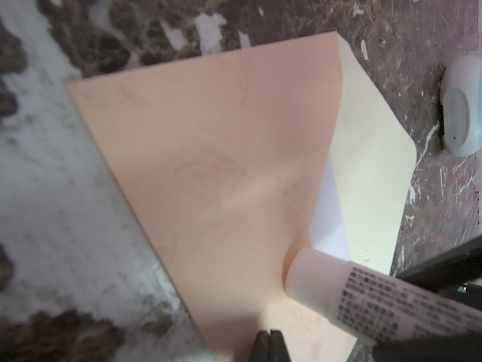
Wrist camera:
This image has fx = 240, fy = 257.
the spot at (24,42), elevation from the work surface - 0 centimeters.
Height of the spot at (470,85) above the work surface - 3 centimeters.
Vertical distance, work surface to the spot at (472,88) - 3 centimeters.
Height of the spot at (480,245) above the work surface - 6 centimeters.
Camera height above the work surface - 7 centimeters.
